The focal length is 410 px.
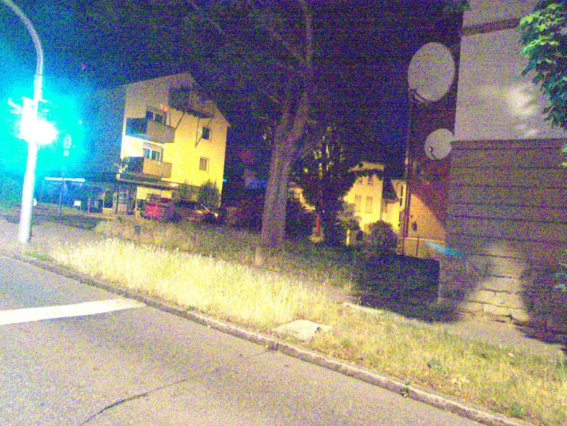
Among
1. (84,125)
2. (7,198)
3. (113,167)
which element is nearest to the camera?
(7,198)

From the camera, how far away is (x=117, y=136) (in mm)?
30145

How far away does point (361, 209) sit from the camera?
136ft

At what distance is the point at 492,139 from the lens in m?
6.90

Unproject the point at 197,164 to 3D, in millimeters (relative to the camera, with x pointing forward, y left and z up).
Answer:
(35893, 7437, 4075)

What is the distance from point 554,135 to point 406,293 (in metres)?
3.86

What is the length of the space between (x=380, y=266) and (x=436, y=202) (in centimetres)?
955

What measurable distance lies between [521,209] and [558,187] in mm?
624

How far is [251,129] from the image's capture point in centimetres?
2252

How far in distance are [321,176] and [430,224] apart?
623cm

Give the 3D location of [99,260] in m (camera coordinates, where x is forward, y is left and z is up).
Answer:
(7.53, 3.31, -0.83)

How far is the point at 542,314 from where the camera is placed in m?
6.27

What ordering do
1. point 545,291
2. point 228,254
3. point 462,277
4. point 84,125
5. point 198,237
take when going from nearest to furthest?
point 545,291
point 462,277
point 228,254
point 198,237
point 84,125

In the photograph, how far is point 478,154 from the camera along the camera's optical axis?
697 cm

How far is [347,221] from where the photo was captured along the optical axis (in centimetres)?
3742

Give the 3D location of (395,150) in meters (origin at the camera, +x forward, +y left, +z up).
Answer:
(48.85, -13.59, 7.24)

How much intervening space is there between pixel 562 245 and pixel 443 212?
1384 cm

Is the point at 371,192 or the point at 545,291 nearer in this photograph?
the point at 545,291

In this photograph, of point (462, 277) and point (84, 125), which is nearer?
point (462, 277)

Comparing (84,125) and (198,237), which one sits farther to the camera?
(84,125)

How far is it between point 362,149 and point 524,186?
47.3ft

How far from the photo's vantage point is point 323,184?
864 inches

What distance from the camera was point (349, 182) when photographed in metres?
21.7
